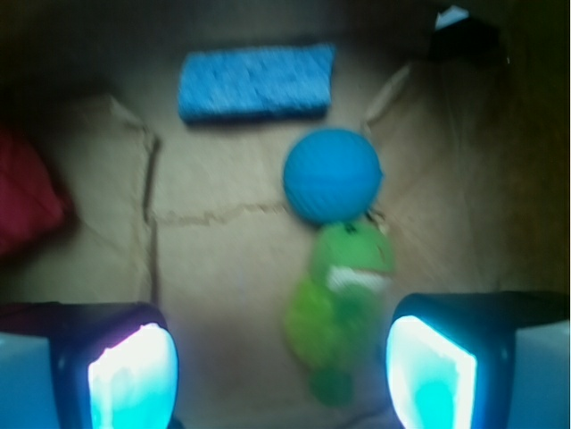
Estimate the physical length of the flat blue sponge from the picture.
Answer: Around 2.5 inches.
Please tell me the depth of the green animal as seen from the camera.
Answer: Around 4.1 inches.
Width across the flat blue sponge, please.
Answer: Around 1.2 inches.
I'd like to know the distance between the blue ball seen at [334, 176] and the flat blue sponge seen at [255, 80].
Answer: Around 2.1 inches.
